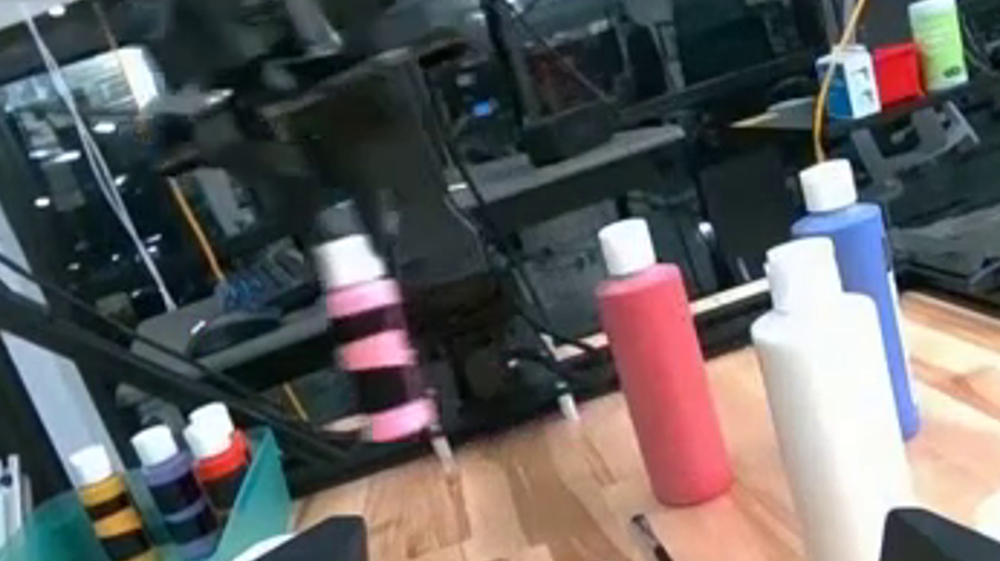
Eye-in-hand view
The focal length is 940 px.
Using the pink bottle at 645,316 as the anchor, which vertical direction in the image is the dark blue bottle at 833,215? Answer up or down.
up
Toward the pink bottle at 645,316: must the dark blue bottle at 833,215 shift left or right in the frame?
left
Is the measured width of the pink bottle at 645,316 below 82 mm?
yes
